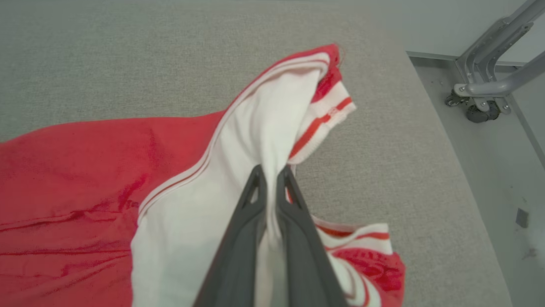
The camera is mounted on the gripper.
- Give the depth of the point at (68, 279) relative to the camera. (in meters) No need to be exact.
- Around 0.16 m.
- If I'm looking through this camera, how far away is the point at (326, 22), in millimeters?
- Depth: 329 mm.
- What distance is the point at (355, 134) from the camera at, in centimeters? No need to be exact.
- That's 26 cm.
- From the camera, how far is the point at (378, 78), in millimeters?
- That's 298 mm.
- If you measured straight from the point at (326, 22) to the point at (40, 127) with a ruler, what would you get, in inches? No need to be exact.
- That's roughly 13 in.
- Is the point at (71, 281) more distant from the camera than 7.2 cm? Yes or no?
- yes
